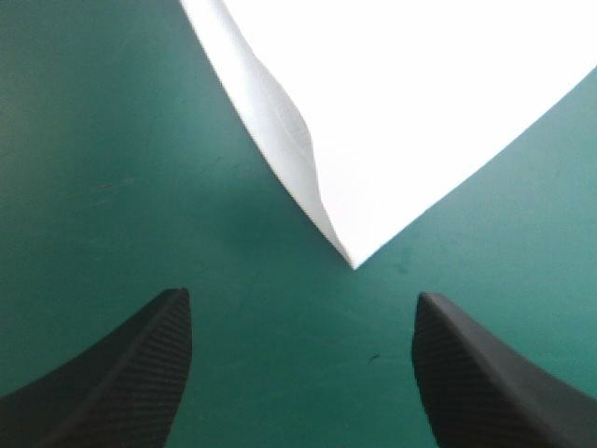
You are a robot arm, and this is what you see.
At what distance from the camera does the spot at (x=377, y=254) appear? approx. 0.188 m
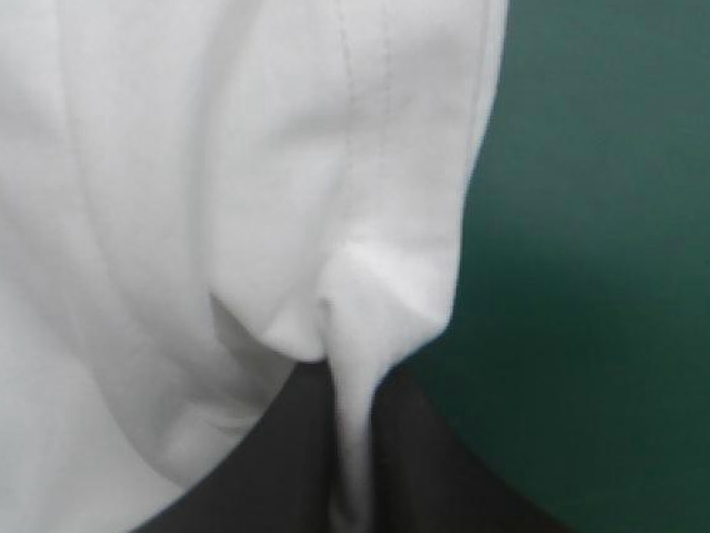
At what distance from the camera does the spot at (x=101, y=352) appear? approx. 0.140 m
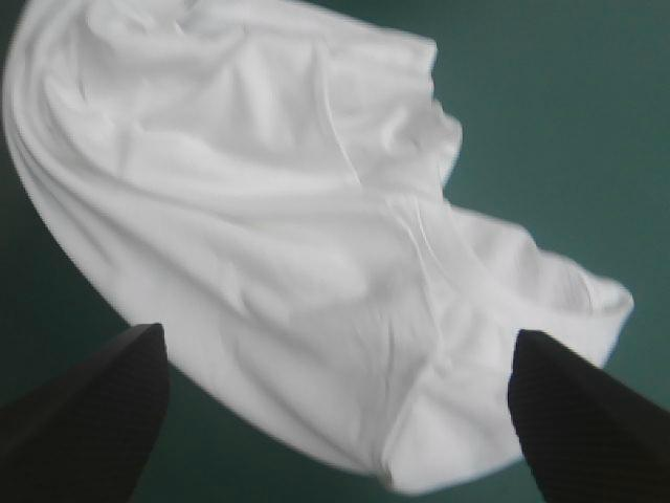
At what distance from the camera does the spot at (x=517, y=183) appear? approx. 0.329 m
